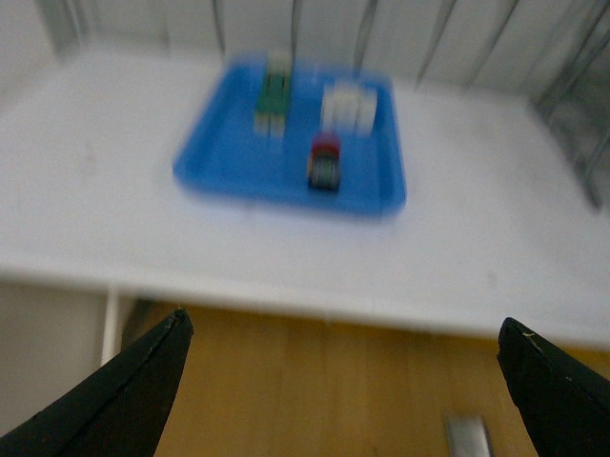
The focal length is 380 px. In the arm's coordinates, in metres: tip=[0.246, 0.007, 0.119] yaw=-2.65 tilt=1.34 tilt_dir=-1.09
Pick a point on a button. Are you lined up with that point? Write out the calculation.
Button: at (324, 166)
Where the gripper would land if it went straight down: below the image
Error right in the image ≈ 0.028 m
Error up in the image ≈ 0.312 m
Image right, in the arm's axes = (cos(yaw), sin(yaw)) = (cos(-2.65), sin(-2.65)) = (-0.882, -0.472)
Image up, in the arm's axes = (-sin(yaw), cos(yaw)) = (0.472, -0.882)
Move = error right × image right + error up × image up = 0.028 × (-0.882, -0.472) + 0.312 × (0.472, -0.882) = (0.123, -0.288) m
Target = tip + move = (0.246, 0.007) + (0.123, -0.288) = (0.369, -0.281) m
Length of the move = √(0.123² + (-0.288)²) = 0.313 m
Lined up (within 0.02 m)? 0.313 ≥ 0.02, so no
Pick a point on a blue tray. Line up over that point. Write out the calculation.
Blue tray: at (228, 161)
Where the gripper would land if it went straight down: below the image
Error right in the image ≈ -0.090 m
Error up in the image ≈ 0.357 m
Image right, in the arm's axes = (cos(yaw), sin(yaw)) = (cos(-2.65), sin(-2.65)) = (-0.882, -0.472)
Image up, in the arm's axes = (-sin(yaw), cos(yaw)) = (0.472, -0.882)
Move = error right × image right + error up × image up = -0.090 × (-0.882, -0.472) + 0.357 × (0.472, -0.882) = (0.248, -0.272) m
Target = tip + move = (0.246, 0.007) + (0.248, -0.272) = (0.494, -0.265) m
Length of the move = √(0.248² + (-0.272)²) = 0.368 m
Lined up already (within 0.02 m)? 0.368 ≥ 0.02, so no
